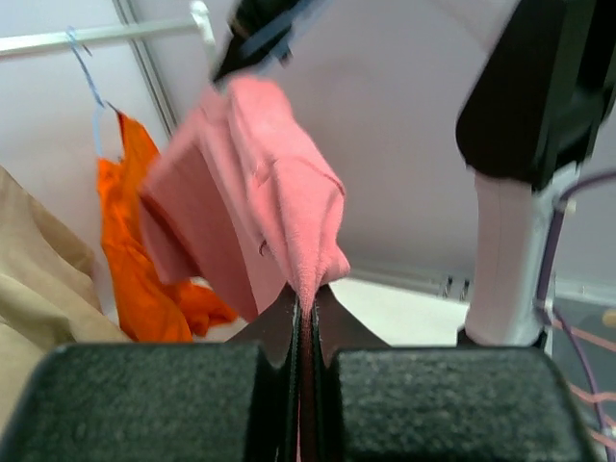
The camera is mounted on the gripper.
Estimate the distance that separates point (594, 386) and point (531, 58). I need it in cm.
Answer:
43.7 cm
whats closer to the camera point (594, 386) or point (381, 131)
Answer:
Point (594, 386)
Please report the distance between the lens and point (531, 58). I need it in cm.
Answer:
21.8 cm
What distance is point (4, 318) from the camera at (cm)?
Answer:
29.5 cm
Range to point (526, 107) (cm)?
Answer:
23.3 cm
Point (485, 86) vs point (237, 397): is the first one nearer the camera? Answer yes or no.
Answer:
No
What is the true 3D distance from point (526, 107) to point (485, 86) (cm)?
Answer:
3.0 cm
